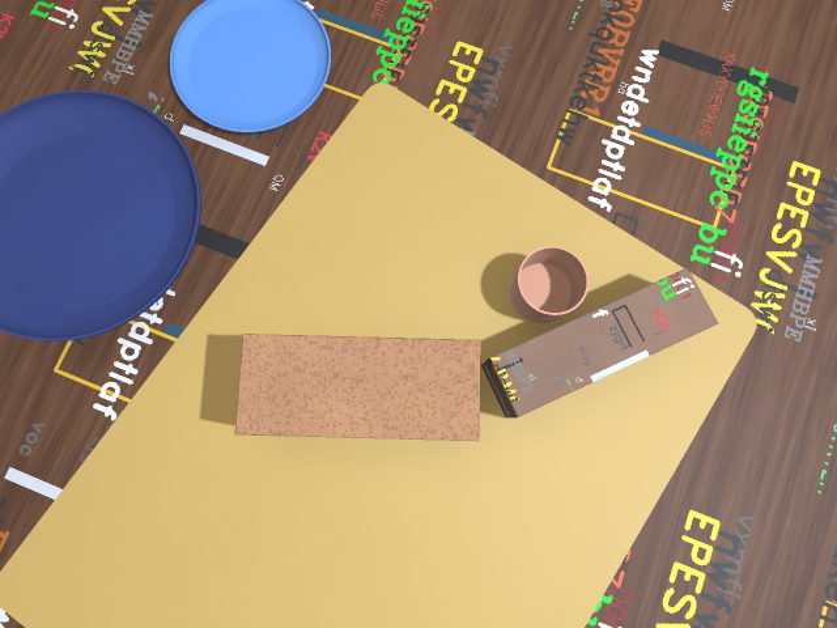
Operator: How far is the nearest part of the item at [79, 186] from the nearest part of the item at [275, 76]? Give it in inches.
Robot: 1 inch
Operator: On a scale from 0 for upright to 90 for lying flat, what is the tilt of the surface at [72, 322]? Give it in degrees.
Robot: 69°
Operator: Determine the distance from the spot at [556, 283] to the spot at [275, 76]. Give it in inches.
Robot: 12 inches
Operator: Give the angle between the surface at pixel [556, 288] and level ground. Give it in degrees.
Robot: 0°
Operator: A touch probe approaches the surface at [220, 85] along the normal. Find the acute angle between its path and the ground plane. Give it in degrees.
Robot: 90°
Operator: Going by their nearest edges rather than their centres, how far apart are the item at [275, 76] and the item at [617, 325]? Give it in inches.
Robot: 10 inches
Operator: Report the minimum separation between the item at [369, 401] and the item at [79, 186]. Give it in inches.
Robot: 4 inches
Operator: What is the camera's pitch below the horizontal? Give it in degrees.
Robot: 79°
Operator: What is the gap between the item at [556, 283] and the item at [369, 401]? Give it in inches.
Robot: 2 inches
